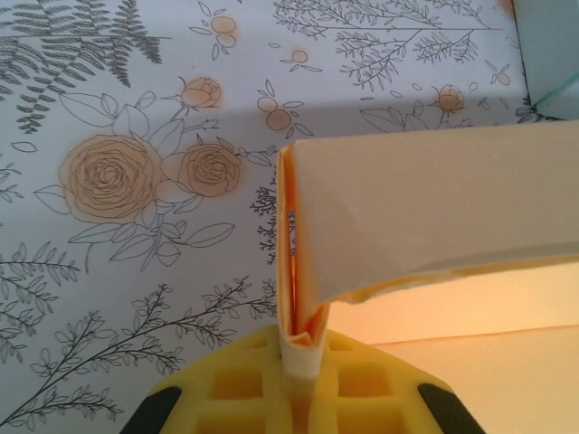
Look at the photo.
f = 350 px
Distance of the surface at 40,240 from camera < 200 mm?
Yes
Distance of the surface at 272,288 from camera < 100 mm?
No
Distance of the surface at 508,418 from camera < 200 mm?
Yes
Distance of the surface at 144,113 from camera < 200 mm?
Yes
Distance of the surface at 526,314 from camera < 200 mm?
Yes
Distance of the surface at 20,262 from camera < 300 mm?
Yes
